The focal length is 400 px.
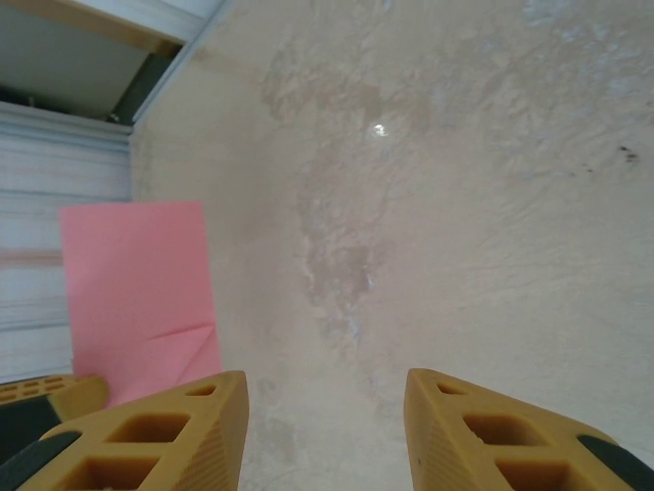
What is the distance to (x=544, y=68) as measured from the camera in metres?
0.224

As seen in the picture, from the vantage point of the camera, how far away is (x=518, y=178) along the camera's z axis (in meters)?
0.234

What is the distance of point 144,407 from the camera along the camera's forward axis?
0.073m

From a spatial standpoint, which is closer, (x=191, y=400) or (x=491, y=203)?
(x=191, y=400)

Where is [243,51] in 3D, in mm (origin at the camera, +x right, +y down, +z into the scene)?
(-94, -222, 464)

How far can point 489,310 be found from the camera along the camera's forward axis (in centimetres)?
24.6

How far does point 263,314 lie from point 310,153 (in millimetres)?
176

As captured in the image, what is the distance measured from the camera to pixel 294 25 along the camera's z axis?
1.289 feet

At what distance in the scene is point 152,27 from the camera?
0.625 m

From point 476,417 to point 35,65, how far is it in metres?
1.303

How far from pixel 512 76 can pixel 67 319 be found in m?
0.753

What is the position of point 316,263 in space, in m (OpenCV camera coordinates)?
(-0.008, 0.018, 0.367)

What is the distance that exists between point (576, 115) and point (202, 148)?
1.465ft

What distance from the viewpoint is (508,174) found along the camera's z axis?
23.9 centimetres

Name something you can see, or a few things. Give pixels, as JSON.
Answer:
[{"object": "paper", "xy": [138, 297]}]

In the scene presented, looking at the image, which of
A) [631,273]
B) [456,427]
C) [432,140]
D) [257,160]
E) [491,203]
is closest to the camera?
[456,427]

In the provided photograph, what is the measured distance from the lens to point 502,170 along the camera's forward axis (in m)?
0.242

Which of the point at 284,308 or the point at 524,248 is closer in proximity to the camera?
the point at 524,248
